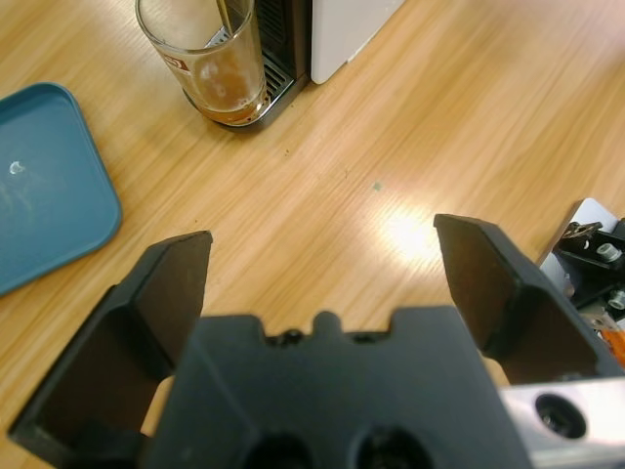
Estimate how far from the lens the spot at pixel column 357, row 222 is. 0.276 m
the depth at the spot at pixel column 171, row 133? 0.273 m
Is the spot at pixel column 575, row 359 nearer to the point the photo was taken from than the spot at pixel column 12, row 237? Reply YES or NO. YES
Tell me if the spot at pixel column 498, row 103 is farther away than the spot at pixel column 42, row 236. Reply YES or NO. YES
How far from the camera would you say the spot at pixel column 71, row 98 is? 0.260 m
How far are the spot at pixel column 42, row 236 and the spot at pixel column 171, row 133 from each other? 0.146 m
